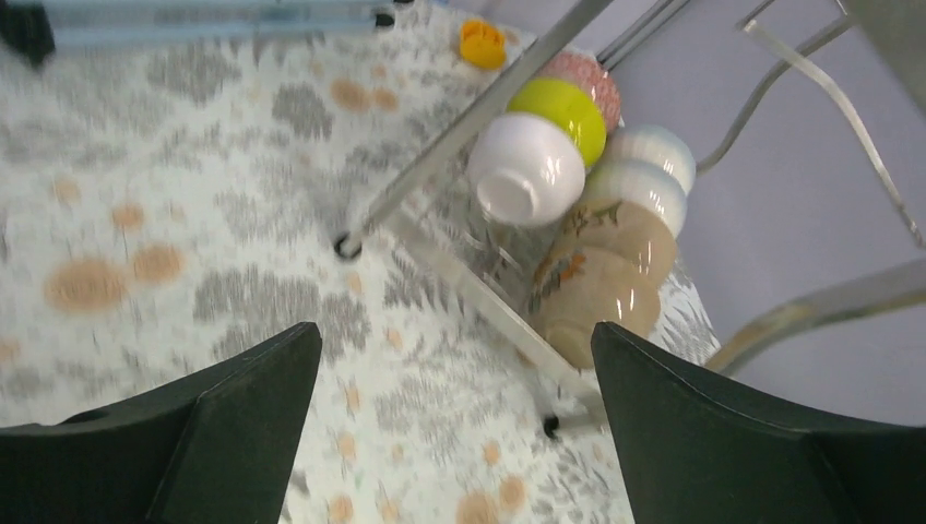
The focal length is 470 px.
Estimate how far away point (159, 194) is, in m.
0.337
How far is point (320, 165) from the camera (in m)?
0.423
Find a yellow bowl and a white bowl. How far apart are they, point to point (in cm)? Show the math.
Yellow bowl: pixel (550, 98), depth ≈ 44.2 cm
White bowl: pixel (525, 168), depth ≈ 39.3 cm
Difference in the image plane ≈ 8.2 cm
Depth difference = 44.2 − 39.3 = 4.9 cm
Distance = √(difference in the image plane² + depth difference²) = √(8.2² + 4.9²) = 9.6 cm
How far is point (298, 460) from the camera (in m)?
0.322
